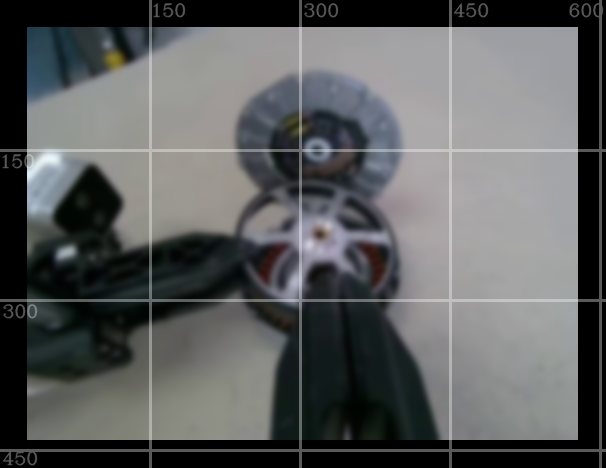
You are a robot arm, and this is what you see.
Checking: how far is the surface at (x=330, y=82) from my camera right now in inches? 6.3 inches
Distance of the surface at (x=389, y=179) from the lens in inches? 7.6 inches
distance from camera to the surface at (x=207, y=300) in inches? 6.9 inches
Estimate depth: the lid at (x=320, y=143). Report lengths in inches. 7.4 inches
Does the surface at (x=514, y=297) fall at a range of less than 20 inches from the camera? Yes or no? yes
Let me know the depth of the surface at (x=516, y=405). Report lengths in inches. 6.1 inches
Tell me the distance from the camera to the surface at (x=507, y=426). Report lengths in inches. 5.9 inches
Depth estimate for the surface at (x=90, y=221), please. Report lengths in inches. 7.4 inches
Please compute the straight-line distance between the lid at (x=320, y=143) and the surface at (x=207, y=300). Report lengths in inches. 4.1 inches
